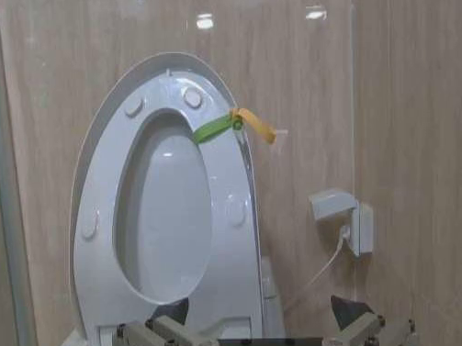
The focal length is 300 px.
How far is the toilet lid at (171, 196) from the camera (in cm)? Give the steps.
True size: about 37.2 cm
Edge pixels: (71, 203), (254, 191)
Size in the image = sqrt((254 - 71)^2 + (203 - 191)^2) = 183 px
Distance = focal length * true size / size in the image = 300 * 37.2 / 183 = 61.0 cm
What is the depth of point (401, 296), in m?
0.637
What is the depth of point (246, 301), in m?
0.577
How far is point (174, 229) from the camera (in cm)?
64.8
